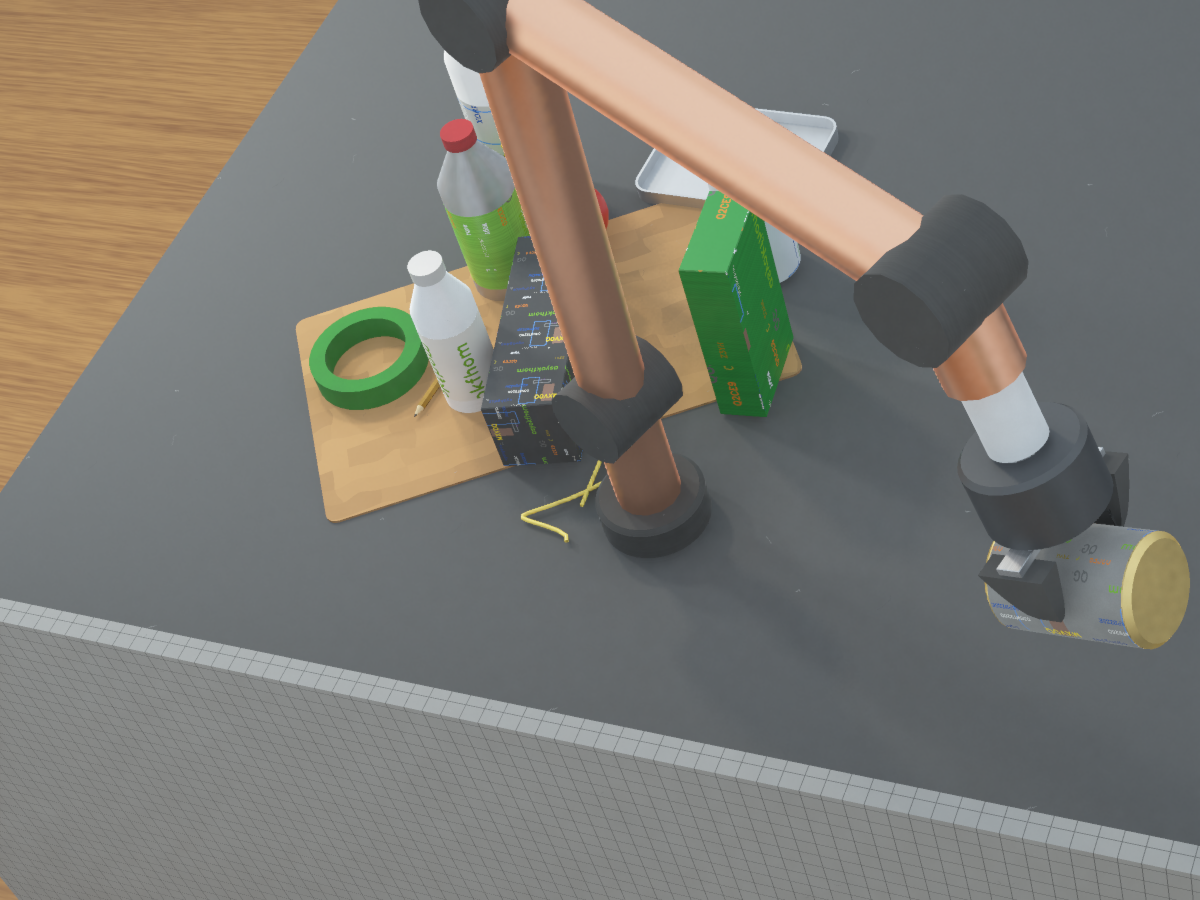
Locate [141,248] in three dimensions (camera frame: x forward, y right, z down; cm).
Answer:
(341.0, -67.9, -29.8)

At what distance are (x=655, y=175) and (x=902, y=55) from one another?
10.57 inches

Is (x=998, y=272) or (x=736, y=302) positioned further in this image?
(x=736, y=302)

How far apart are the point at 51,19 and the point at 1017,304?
7.835 ft

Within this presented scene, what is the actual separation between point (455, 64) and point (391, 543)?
0.435 metres

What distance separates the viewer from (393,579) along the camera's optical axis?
6.287 ft

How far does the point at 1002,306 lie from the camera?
1.346 m

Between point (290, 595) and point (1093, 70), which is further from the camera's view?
point (1093, 70)

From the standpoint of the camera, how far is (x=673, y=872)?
5.372 feet

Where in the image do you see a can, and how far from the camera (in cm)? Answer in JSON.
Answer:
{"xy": [1111, 587], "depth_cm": 141.1}

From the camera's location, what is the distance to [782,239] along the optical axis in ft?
6.564

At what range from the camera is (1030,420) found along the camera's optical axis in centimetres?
137.9

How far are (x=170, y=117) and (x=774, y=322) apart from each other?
1.913 m

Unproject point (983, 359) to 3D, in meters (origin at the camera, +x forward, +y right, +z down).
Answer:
(1.340, 0.223, -0.053)

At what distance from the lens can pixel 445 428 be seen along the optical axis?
201.7 cm

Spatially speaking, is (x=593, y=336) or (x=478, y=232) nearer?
(x=593, y=336)

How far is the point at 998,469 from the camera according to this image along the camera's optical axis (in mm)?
1397

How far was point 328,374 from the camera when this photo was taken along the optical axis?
6.769 feet
